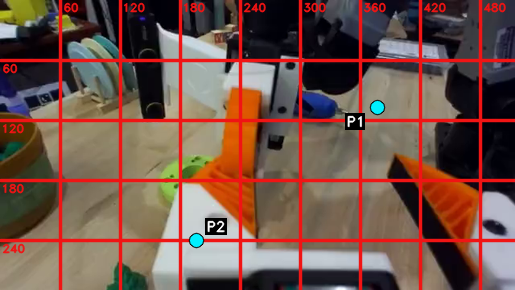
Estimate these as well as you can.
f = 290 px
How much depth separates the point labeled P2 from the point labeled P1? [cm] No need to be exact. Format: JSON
{"answer_cm": 47}
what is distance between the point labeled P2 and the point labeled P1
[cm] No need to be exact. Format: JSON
{"answer_cm": 56}
